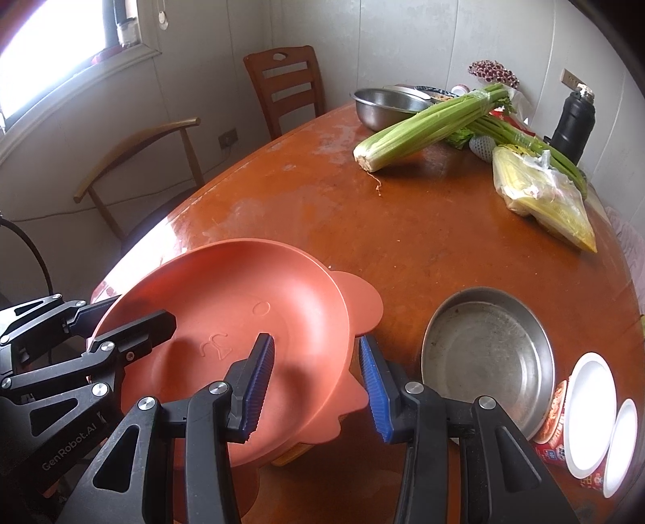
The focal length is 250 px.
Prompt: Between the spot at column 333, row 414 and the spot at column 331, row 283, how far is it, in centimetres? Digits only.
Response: 7.4

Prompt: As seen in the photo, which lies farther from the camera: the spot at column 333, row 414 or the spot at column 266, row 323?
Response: spot at column 266, row 323

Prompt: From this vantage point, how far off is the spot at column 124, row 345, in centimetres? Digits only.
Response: 8.9

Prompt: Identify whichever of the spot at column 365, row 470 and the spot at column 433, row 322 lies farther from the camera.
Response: spot at column 433, row 322

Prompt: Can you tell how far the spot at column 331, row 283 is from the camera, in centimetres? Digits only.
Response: 14.1

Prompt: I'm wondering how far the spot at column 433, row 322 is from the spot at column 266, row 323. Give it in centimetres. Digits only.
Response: 11.6

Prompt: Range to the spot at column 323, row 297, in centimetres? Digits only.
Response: 14.3

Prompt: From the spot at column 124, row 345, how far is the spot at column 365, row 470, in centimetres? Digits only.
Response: 16.0

